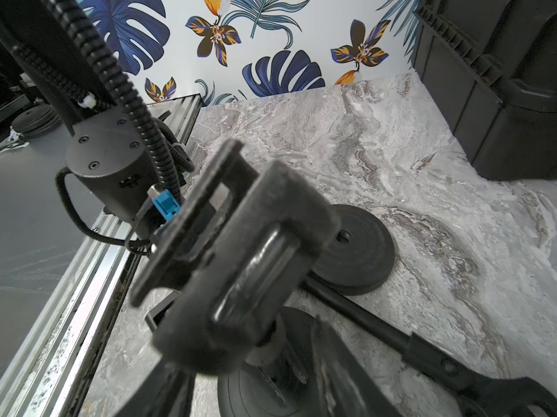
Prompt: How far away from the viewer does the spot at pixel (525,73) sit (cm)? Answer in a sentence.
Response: Seen from the camera, the spot at pixel (525,73) lies at a depth of 26.2 centimetres.

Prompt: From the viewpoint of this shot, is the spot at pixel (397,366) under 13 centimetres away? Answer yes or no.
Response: no

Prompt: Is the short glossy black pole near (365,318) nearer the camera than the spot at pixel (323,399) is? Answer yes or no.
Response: no

